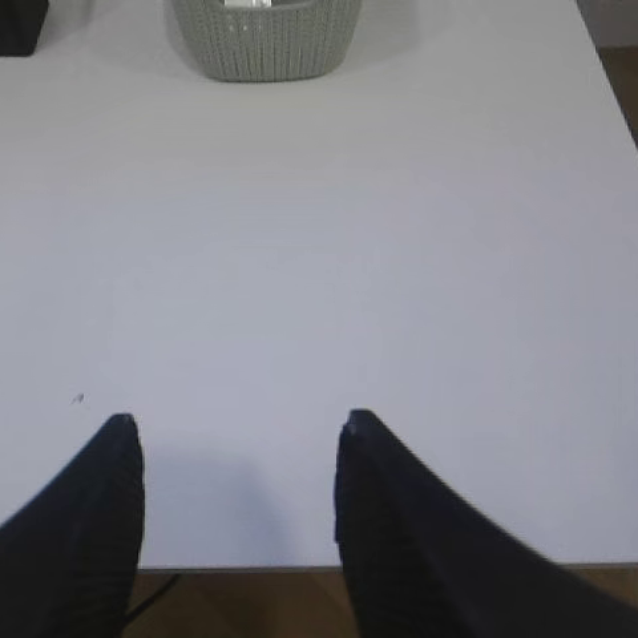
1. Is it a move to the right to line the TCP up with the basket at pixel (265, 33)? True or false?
True
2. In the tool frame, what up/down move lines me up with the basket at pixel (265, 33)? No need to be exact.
It's 2 in up in the gripper's frame.
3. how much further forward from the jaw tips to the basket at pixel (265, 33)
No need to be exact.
Around 16 in to go.
